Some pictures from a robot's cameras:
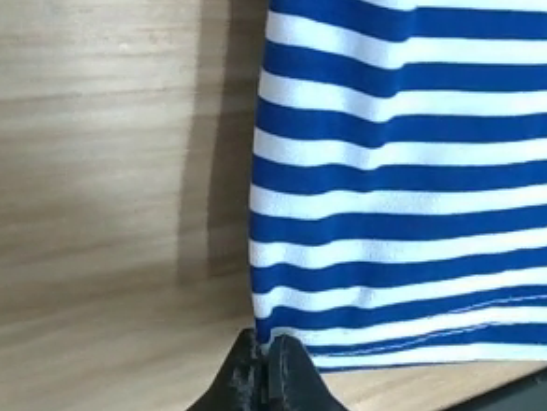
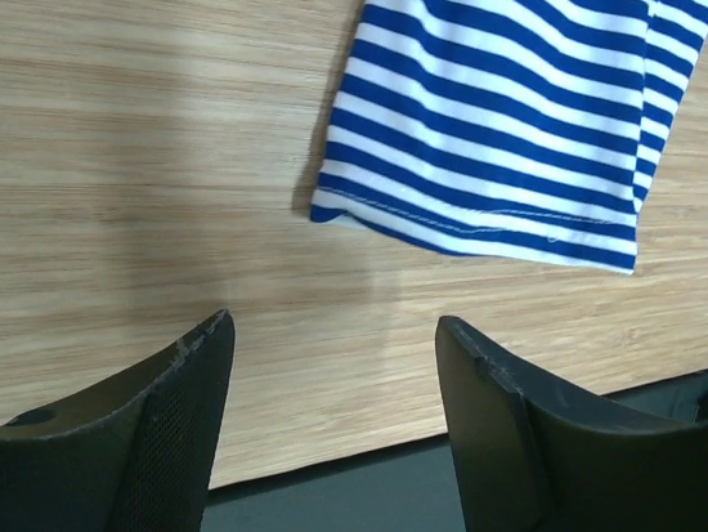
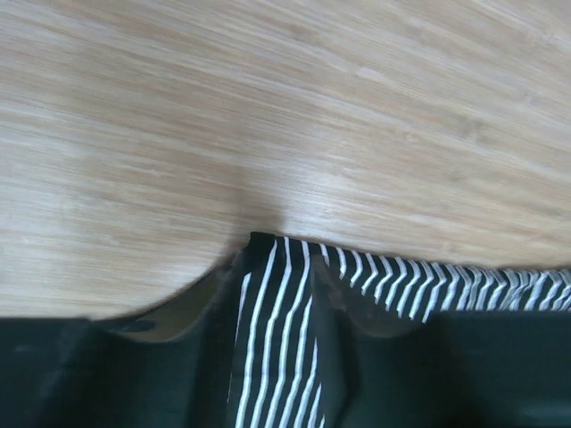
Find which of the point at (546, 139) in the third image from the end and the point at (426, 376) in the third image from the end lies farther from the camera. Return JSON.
{"answer": "point at (426, 376) in the third image from the end"}

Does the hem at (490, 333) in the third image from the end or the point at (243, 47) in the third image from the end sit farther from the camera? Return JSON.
{"answer": "hem at (490, 333) in the third image from the end"}

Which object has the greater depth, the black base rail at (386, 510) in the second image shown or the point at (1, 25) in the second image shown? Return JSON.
{"answer": "black base rail at (386, 510) in the second image shown"}

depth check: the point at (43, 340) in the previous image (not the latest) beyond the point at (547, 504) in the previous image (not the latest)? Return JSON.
{"answer": true}

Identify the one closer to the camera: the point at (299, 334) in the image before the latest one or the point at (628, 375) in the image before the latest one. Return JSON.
{"answer": "point at (299, 334) in the image before the latest one"}

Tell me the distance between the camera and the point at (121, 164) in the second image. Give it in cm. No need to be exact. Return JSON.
{"answer_cm": 13}

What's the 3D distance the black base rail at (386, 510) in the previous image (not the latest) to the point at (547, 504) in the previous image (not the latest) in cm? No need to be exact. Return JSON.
{"answer_cm": 14}

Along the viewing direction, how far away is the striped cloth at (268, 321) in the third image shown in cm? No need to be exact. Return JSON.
{"answer_cm": 18}

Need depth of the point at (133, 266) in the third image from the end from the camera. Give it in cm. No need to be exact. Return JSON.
{"answer_cm": 14}

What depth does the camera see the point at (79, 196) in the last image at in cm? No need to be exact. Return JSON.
{"answer_cm": 14}

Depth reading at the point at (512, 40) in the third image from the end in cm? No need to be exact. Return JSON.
{"answer_cm": 16}

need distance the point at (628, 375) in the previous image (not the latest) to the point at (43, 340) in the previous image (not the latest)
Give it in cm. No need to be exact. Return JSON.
{"answer_cm": 26}

